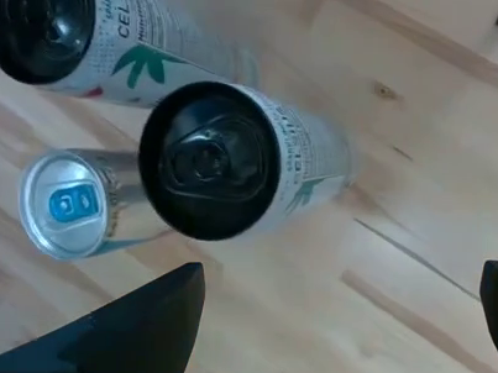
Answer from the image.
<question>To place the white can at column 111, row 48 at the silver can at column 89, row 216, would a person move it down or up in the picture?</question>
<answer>Down</answer>
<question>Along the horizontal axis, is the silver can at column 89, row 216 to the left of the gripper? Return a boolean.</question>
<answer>True</answer>
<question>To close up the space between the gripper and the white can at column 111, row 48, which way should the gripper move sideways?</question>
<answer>Left</answer>
